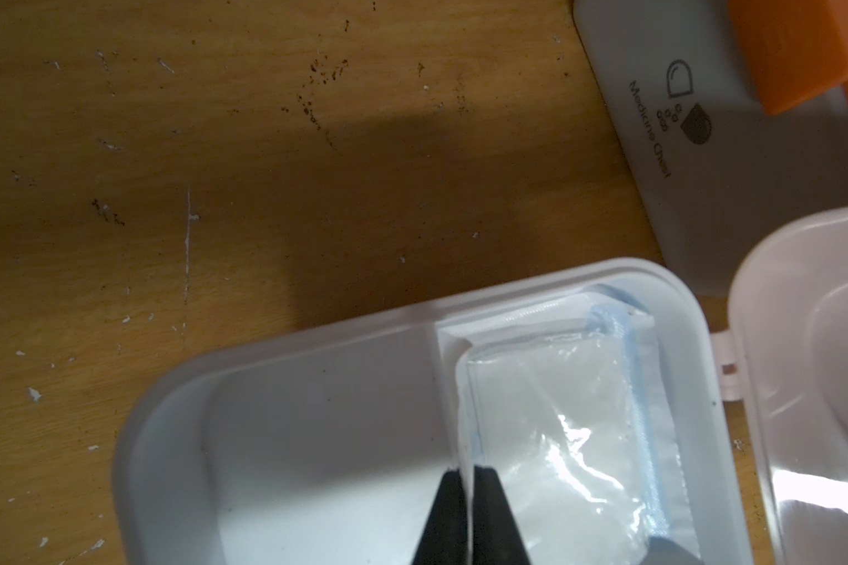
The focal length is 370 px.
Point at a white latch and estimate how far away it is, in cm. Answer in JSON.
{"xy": [724, 352], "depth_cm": 10.9}
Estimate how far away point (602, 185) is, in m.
0.24
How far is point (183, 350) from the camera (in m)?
0.20
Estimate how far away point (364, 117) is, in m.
0.22
